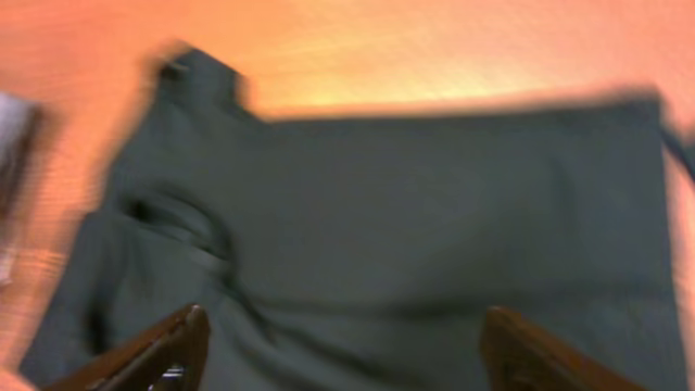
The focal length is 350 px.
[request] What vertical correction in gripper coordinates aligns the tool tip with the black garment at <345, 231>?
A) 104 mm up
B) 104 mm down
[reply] B) 104 mm down
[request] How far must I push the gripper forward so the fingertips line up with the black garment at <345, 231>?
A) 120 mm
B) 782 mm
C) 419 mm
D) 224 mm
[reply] D) 224 mm
